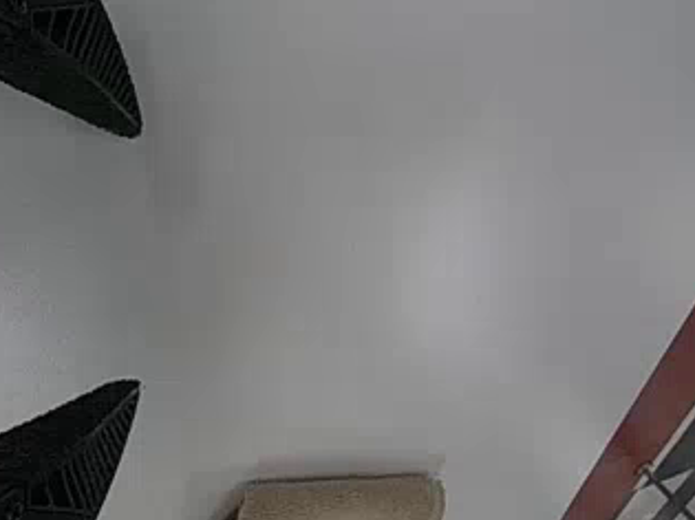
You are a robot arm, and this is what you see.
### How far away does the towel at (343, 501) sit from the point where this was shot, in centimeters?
32.9 cm

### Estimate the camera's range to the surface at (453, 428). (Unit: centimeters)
37.3 cm

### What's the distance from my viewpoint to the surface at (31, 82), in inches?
5.2 in

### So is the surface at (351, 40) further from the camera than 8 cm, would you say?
yes

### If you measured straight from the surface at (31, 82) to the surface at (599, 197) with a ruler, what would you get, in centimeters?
28.7 cm

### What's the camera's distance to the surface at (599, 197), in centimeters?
28.9 cm

